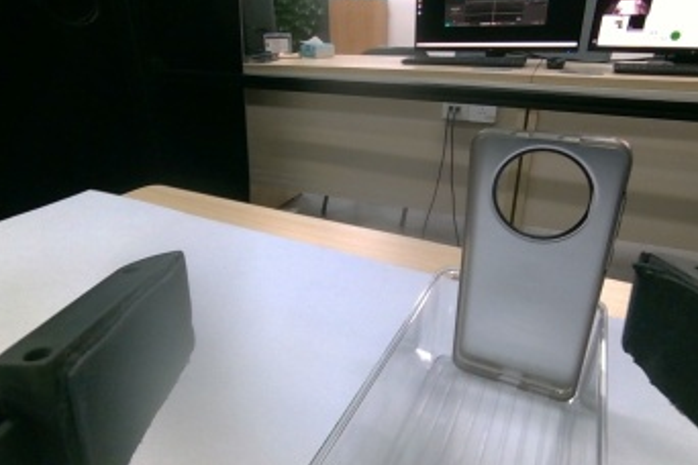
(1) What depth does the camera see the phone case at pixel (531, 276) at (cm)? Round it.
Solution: 26 centimeters.
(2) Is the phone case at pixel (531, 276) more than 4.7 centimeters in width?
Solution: Yes
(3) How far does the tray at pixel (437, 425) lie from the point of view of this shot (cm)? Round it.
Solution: The depth is 27 centimeters.
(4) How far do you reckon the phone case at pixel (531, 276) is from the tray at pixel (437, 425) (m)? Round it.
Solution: Just about 0.11 meters.
